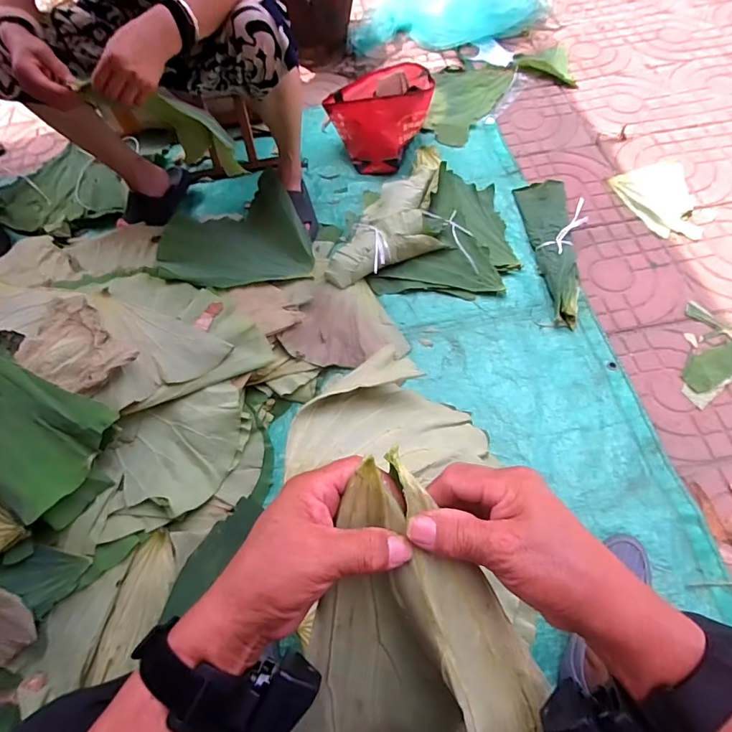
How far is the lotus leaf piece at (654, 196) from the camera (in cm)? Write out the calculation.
Edge pixels: (668, 161), (693, 240)
True size ≈ 21.4 cm
Apparent size = √((693 - 668)² + (240 - 161)²) = 83 px
Focal length ≈ 450 px
Depth = focal length × true size / apparent size = 450 × 21.4 / 83 = 116.0 cm
